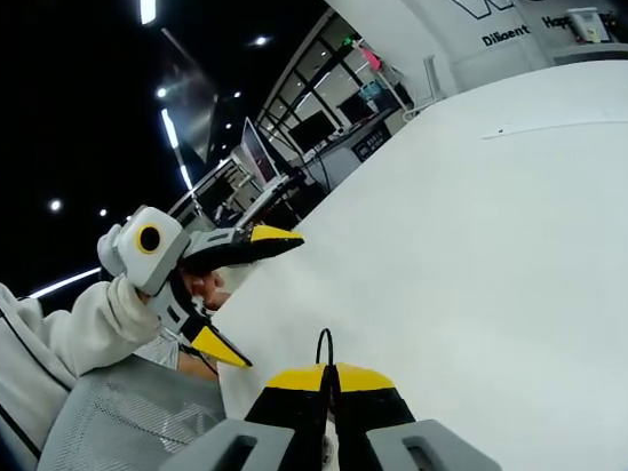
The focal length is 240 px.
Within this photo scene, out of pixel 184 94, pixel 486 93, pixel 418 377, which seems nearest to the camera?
pixel 418 377

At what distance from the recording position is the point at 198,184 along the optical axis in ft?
16.116

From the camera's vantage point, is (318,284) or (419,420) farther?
(318,284)

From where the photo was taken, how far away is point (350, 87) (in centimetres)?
337.0

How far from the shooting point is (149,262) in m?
0.182

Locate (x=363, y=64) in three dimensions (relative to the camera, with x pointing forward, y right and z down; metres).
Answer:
(2.895, 0.692, -2.550)

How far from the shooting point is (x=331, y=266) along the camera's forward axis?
0.345 metres

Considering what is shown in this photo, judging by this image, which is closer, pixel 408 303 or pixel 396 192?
pixel 408 303

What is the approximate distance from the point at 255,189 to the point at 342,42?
10.095 ft

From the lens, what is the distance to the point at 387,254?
10.81 inches

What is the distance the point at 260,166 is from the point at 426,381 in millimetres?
867

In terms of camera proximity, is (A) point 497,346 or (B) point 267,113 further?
(B) point 267,113

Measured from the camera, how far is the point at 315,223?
1.865ft

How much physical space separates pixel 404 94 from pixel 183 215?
4834 mm

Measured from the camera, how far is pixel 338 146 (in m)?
2.100

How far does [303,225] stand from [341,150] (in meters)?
1.694

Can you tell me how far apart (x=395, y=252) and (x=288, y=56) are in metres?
4.566

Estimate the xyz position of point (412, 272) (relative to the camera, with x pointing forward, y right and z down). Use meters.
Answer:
(0.220, 0.095, 0.035)

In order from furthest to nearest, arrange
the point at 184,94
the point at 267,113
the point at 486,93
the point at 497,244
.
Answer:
the point at 267,113
the point at 184,94
the point at 486,93
the point at 497,244

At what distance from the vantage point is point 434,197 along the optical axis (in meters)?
0.300

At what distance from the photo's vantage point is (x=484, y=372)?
3.95 inches

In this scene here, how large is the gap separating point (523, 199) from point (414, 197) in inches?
6.96

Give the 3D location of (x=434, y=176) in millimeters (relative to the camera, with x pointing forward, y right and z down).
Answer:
(349, 192, -97)
